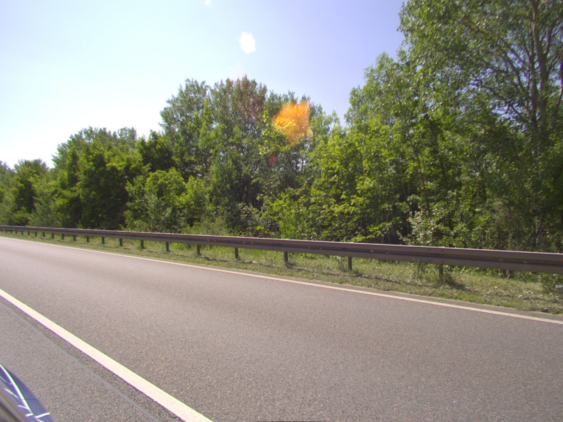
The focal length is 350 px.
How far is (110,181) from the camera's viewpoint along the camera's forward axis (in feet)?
82.5

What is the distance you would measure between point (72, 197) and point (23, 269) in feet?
62.9

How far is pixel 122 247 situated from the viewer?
15623 millimetres

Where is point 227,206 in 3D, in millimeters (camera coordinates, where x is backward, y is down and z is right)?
(-22308, -244, -3402)

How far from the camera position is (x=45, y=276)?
28.9ft

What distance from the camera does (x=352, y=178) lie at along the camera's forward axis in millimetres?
14983

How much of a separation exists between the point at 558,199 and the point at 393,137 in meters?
7.36

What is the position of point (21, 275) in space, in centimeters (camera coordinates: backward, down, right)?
(-905, 157, -653)

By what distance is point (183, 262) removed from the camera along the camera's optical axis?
34.9ft

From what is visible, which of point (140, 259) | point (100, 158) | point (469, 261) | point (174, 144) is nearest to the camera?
point (469, 261)

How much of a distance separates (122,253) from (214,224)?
4.58 m

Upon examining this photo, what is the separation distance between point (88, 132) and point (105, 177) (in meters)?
28.0

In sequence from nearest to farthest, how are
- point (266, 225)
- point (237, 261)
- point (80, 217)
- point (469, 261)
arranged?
point (469, 261)
point (237, 261)
point (266, 225)
point (80, 217)

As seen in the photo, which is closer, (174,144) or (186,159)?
(186,159)

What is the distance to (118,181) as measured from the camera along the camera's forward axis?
2537 cm

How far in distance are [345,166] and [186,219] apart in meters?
11.1

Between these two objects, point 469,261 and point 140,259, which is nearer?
point 469,261

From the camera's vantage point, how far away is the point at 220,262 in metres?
10.2

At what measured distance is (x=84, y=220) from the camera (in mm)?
26139

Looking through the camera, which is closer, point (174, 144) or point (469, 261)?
point (469, 261)

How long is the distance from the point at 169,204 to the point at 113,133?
3500 centimetres

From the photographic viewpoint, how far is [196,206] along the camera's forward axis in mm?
20713

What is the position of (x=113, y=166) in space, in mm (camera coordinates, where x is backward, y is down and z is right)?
(-25116, -3045, -11786)
